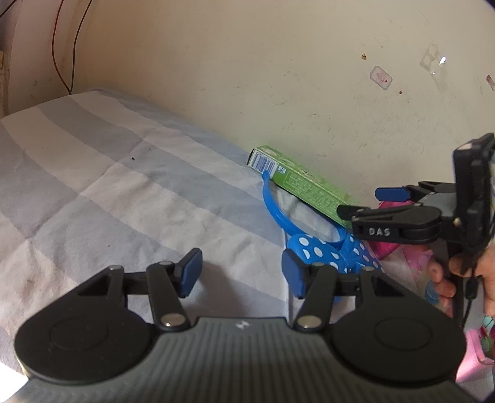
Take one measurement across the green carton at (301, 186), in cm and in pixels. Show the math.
Physical span ≈ 3.7 cm
Edge pixels: (296, 196), (310, 172)
Span in the image = sqrt((310 - 296)^2 + (196 - 172)^2) = 28 px
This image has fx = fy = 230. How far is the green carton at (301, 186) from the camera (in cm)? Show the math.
Distance from the camera = focal length * physical span / span in the image = 230 * 3.7 / 28 = 30.4 cm
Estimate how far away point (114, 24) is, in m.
0.27
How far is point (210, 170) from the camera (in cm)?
26.6
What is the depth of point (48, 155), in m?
0.16
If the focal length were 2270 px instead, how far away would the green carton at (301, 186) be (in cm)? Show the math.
Distance from the camera = focal length * physical span / span in the image = 2270 * 3.7 / 28 = 300.0 cm
